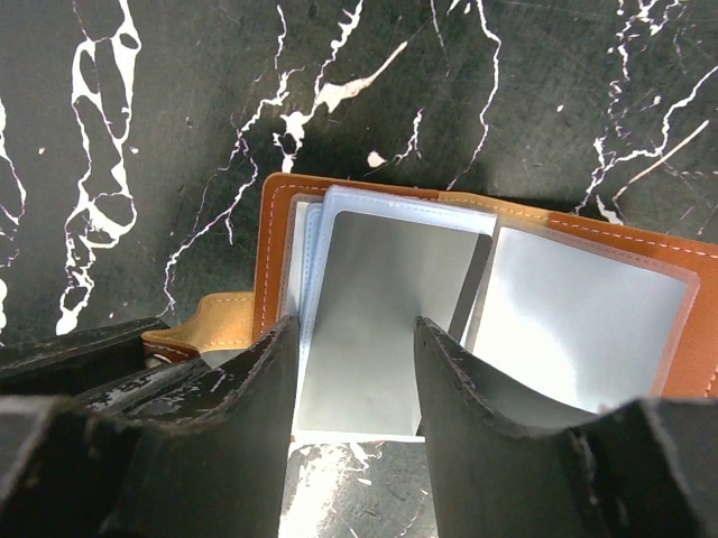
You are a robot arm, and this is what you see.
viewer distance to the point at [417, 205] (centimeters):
13.8
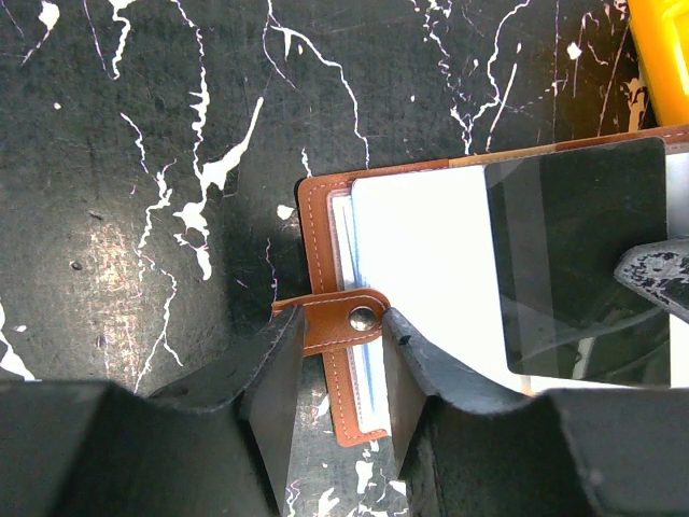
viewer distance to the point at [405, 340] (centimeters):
11.0
